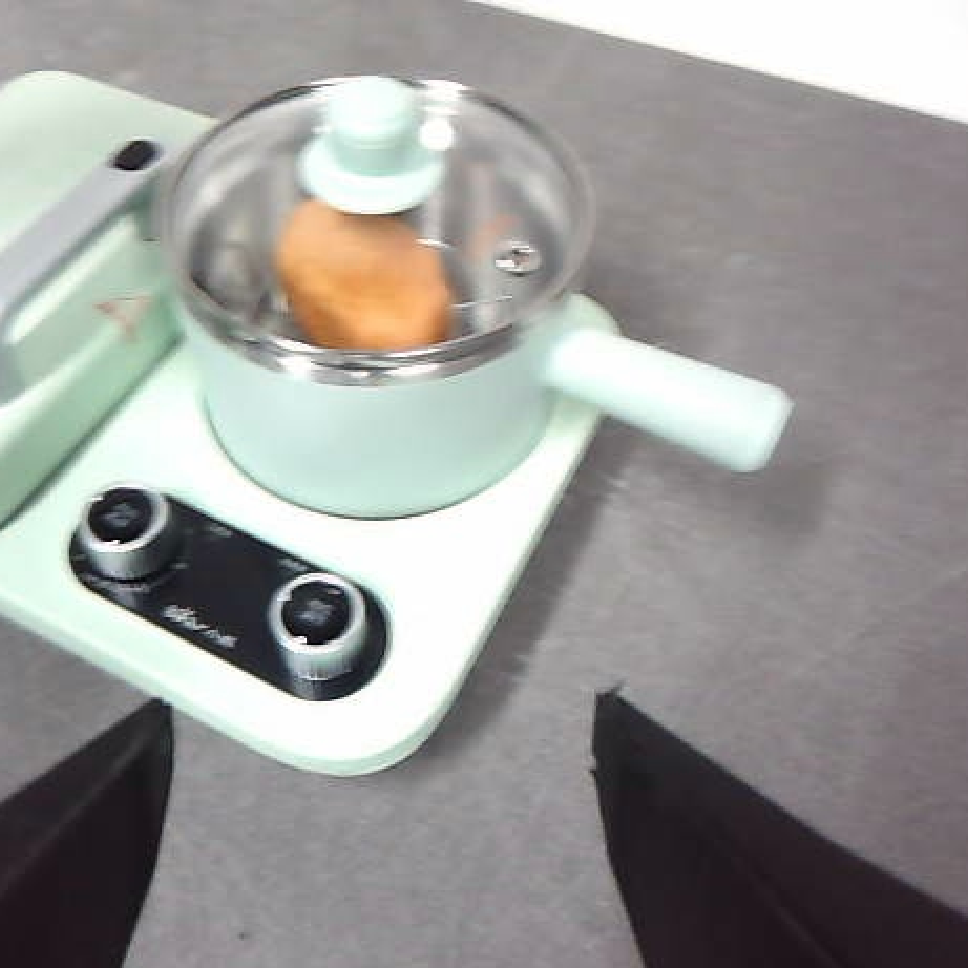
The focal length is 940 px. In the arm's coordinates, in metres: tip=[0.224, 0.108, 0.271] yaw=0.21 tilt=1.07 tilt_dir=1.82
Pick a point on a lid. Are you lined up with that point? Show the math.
Lid: at (372, 137)
Going straight down, the gripper lands: below the picture
Gap right in the picture ≈ -0.009 m
Gap up in the picture ≈ 0.238 m
Picture right, in the arm's axes = (cos(yaw), sin(yaw)) = (cos(0.21), sin(0.21)) = (0.978, 0.208)
Picture up, in the arm's axes = (-sin(yaw), cos(yaw)) = (-0.208, 0.978)
Move = gap right × picture right + gap up × picture up = -0.009 × (0.978, 0.208) + 0.238 × (-0.208, 0.978) = (-0.058, 0.231) m
Goal = tip + move = (0.224, 0.108) + (-0.058, 0.231) = (0.166, 0.339) m
Distance to move = √((-0.058)² + 0.231²) = 0.238 m
Lined up (within 0.02 m)? 0.238 ≥ 0.02, so no
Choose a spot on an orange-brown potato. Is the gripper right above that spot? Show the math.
Orange-brown potato: at (368, 288)
Going straight down, the gripper lands: below the picture
Gap right in the picture ≈ -0.012 m
Gap up in the picture ≈ 0.220 m
Picture right, in the arm's axes = (cos(yaw), sin(yaw)) = (cos(0.21), sin(0.21)) = (0.978, 0.208)
Picture up, in the arm's axes = (-sin(yaw), cos(yaw)) = (-0.208, 0.978)
Move = gap right × picture right + gap up × picture up = -0.012 × (0.978, 0.208) + 0.220 × (-0.208, 0.978) = (-0.057, 0.213) m
Goal = tip + move = (0.224, 0.108) + (-0.057, 0.213) = (0.167, 0.321) m
Distance to move = √((-0.057)² + 0.213²) = 0.220 m
Lined up (within 0.02 m)? 0.220 ≥ 0.02, so no
